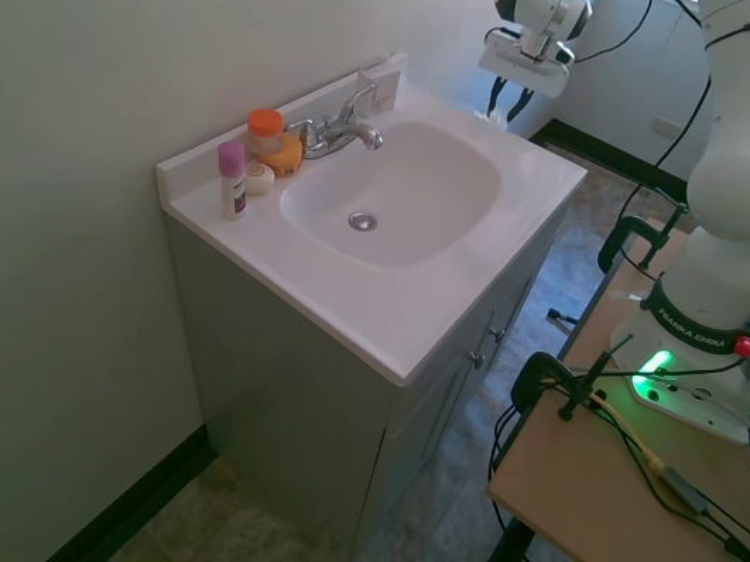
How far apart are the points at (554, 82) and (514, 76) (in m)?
0.086
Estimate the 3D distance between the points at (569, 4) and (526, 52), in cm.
16.5
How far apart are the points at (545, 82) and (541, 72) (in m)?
0.024
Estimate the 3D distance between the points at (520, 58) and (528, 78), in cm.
4.7
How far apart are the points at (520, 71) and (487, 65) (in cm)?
7.1
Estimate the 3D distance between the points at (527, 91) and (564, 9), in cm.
23.4
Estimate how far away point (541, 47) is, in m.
1.142
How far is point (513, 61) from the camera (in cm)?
119.1
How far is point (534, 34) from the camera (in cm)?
113.2
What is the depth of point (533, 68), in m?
1.193
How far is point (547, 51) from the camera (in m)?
1.147
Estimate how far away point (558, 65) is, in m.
1.170
